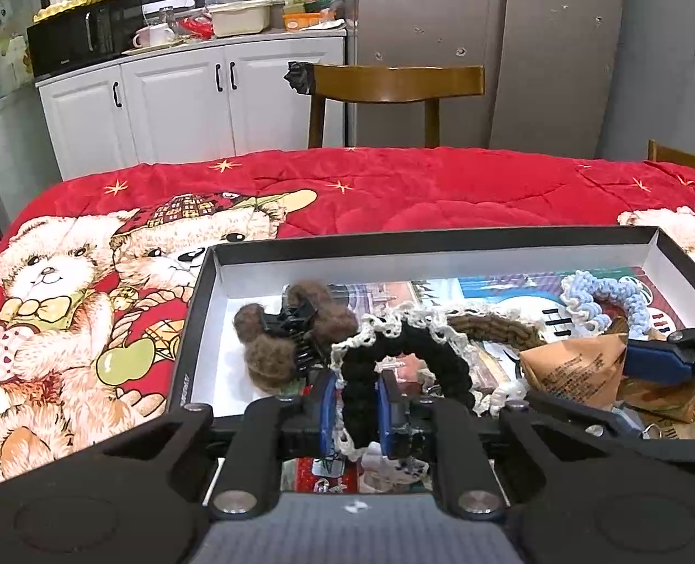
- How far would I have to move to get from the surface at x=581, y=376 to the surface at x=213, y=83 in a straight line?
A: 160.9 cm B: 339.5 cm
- A
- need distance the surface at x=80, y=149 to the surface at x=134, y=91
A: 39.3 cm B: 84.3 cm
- A
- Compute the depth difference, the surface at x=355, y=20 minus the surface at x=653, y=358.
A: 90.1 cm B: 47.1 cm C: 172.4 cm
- A
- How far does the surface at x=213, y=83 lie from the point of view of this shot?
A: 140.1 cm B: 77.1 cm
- A
